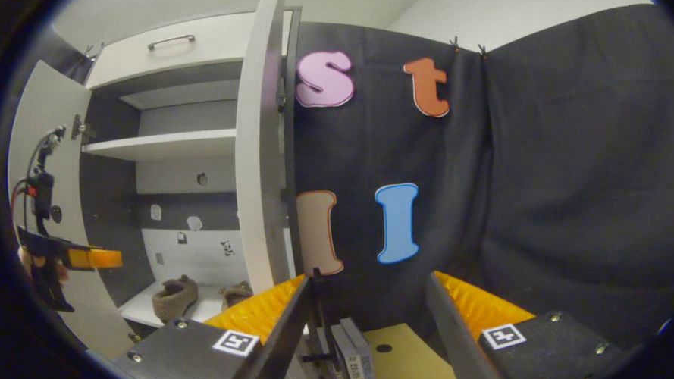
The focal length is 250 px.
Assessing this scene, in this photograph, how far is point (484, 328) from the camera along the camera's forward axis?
0.240 ft

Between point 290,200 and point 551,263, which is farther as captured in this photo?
point 551,263

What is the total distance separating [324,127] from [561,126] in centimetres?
80.0

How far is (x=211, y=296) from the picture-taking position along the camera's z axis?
0.594 meters

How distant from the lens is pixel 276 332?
0.086 metres

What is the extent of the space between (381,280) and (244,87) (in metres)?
0.795

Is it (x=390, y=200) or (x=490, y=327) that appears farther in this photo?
(x=390, y=200)

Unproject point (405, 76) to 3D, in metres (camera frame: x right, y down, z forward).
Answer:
(0.237, -0.456, 0.755)

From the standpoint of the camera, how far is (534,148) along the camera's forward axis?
0.628 m

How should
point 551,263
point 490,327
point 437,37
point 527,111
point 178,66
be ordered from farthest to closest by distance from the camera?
1. point 437,37
2. point 527,111
3. point 551,263
4. point 178,66
5. point 490,327

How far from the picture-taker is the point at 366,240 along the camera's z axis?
0.751m

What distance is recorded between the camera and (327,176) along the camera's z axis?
2.359ft

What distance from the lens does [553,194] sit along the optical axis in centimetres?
56.2

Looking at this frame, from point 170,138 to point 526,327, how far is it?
511mm

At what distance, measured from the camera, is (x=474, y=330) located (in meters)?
0.074

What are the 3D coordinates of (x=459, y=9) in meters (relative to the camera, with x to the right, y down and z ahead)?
(0.781, -1.381, 1.055)

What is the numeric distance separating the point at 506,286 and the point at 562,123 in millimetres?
697

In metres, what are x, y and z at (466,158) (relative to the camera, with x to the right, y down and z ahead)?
(0.455, -0.120, 0.767)

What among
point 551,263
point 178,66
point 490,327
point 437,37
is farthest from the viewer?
point 437,37

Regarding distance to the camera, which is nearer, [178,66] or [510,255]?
[178,66]

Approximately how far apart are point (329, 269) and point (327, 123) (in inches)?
20.19

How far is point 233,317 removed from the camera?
0.094m

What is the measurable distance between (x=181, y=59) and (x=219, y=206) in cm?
45.9
